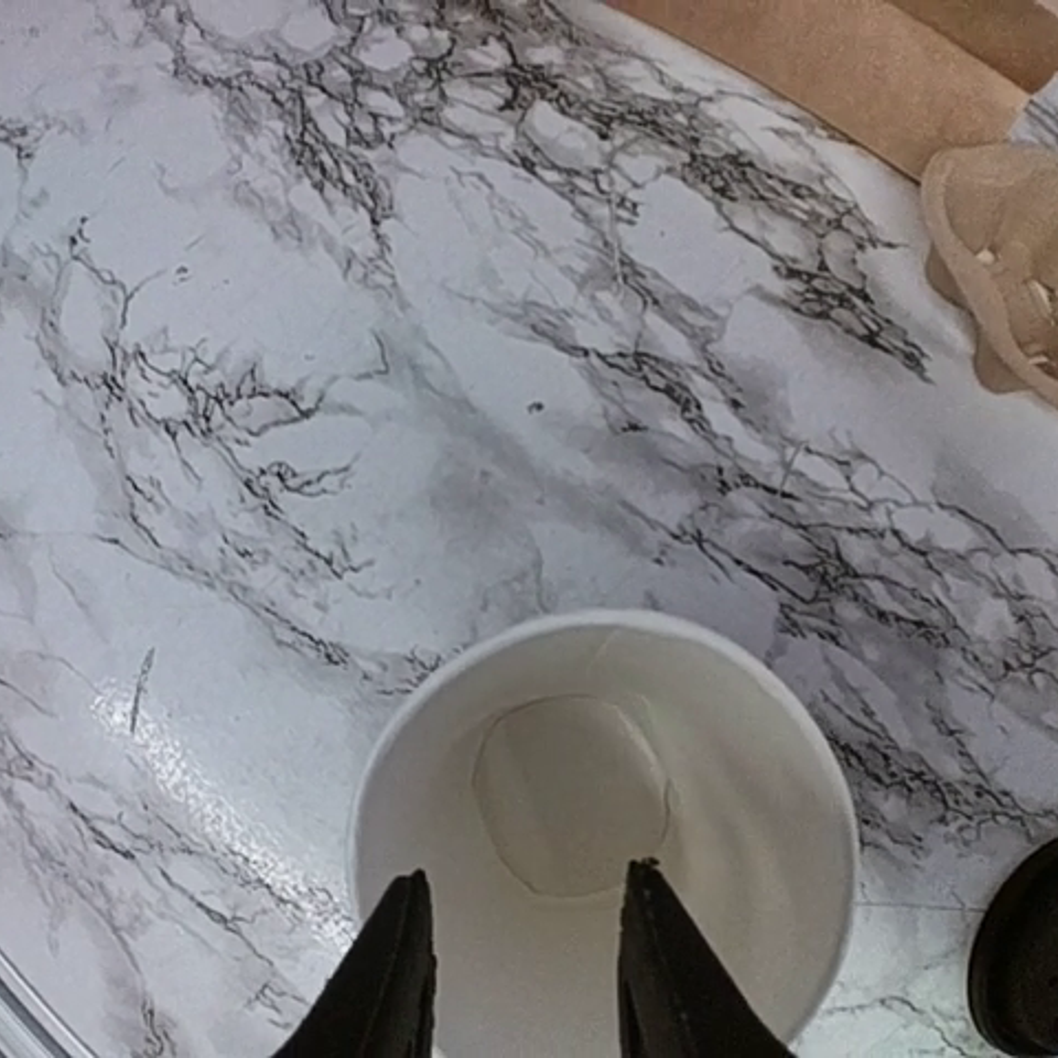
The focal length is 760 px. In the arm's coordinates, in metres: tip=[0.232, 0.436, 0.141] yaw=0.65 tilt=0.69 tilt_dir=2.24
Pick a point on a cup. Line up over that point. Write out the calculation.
Cup: pixel (587, 743)
Spot straight below the gripper: (528, 799)
Offset right in the picture ~ 0.017 m
Offset up in the picture ~ 0.016 m
Picture right, in the arm's axes = (cos(yaw), sin(yaw)) = (cos(0.65), sin(0.65)) = (0.796, 0.605)
Picture up, in the arm's axes = (-sin(yaw), cos(yaw)) = (-0.605, 0.796)
Move = offset right * picture right + offset up * picture up = 0.017 * (0.796, 0.605) + 0.016 * (-0.605, 0.796) = (0.004, 0.023) m
Goal = tip + move = (0.232, 0.436) + (0.004, 0.023) = (0.236, 0.459) m
Distance to move = sqrt(0.004**2 + 0.023**2) = 0.023 m
Lined up already (within 0.02 m)? 0.023 >= 0.02, so no
